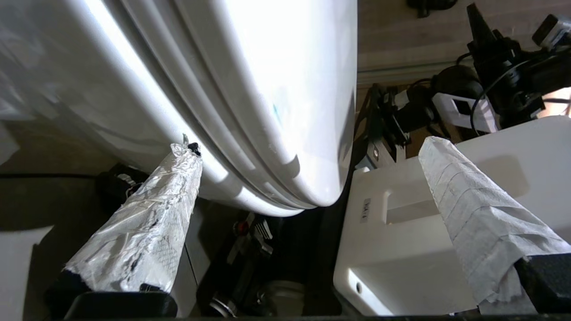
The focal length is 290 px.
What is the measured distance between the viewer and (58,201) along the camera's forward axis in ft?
1.570

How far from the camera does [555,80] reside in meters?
0.446

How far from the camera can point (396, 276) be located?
0.294 metres

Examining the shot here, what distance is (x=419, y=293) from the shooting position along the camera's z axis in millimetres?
303

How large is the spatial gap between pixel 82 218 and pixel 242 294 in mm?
309

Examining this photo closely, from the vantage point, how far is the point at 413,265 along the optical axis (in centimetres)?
27.9

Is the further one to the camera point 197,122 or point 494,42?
point 494,42

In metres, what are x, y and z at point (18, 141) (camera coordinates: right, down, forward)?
(-0.410, -0.034, 0.435)

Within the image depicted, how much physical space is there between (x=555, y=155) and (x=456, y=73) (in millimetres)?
313

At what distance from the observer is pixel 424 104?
0.551m

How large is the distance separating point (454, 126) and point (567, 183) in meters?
0.325

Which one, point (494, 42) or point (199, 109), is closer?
point (199, 109)

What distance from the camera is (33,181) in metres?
0.456

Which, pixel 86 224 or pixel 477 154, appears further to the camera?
pixel 86 224

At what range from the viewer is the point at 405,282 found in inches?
11.72

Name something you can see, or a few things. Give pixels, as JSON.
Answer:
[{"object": "lid", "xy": [277, 89]}]

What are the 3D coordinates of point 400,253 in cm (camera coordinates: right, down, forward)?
(11.3, 8.8, 28.1)

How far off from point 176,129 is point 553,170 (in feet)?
0.990
